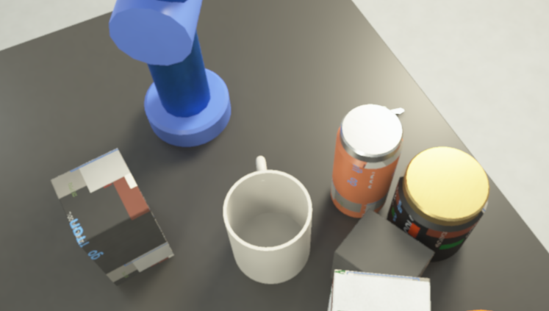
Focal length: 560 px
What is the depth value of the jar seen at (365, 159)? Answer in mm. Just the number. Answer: 524
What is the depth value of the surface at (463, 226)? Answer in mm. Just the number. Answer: 529
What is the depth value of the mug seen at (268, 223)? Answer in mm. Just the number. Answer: 633
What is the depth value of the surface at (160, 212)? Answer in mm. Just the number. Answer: 650
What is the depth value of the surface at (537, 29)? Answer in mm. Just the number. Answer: 1721
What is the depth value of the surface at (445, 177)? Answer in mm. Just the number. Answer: 537
